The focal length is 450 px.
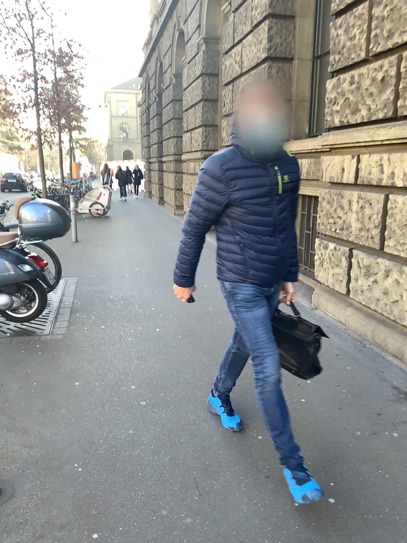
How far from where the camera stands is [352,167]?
392cm

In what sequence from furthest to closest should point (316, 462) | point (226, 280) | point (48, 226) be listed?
point (48, 226) → point (316, 462) → point (226, 280)

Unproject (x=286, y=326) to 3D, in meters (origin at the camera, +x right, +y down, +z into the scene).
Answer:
(0.45, 0.33, 2.41)

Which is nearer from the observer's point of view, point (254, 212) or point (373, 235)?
point (254, 212)

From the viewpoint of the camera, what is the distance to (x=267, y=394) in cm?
211

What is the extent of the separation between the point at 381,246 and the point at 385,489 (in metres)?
2.02

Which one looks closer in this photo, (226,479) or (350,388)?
(226,479)

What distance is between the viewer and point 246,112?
1.91 meters

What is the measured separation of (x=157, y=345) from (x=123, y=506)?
1.78m

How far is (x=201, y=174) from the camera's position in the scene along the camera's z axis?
6.70ft

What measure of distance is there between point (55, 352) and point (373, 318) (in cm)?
262

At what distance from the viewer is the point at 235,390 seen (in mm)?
2971

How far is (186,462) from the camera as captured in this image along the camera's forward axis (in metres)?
2.24

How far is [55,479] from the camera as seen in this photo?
2113mm

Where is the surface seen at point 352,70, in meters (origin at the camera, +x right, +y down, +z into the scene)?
(1.27, -1.67, 3.83)

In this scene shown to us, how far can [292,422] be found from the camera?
2.62 meters

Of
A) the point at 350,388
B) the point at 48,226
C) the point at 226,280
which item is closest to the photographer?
the point at 226,280

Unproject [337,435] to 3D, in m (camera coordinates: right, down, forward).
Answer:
(0.74, 0.93, 2.48)

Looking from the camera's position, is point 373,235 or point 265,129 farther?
point 373,235

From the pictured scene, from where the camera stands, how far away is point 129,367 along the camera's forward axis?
3.30 meters

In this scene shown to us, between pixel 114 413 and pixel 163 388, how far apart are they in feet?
1.36

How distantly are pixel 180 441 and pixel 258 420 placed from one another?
484 millimetres

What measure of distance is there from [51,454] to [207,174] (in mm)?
1613
